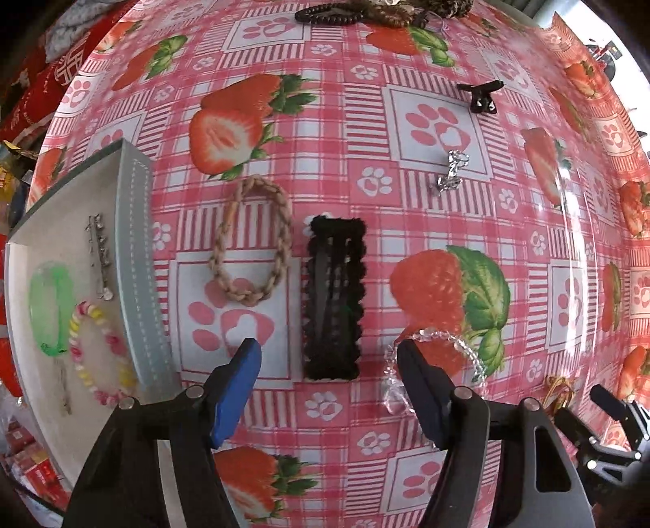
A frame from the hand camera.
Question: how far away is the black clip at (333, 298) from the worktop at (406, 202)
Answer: roughly 2.6 inches

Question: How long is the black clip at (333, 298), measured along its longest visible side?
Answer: roughly 3.2 inches

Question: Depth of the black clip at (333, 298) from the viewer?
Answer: roughly 4.8 inches

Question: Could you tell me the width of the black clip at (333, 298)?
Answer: roughly 1.2 inches

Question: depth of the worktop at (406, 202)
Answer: roughly 5.1 inches

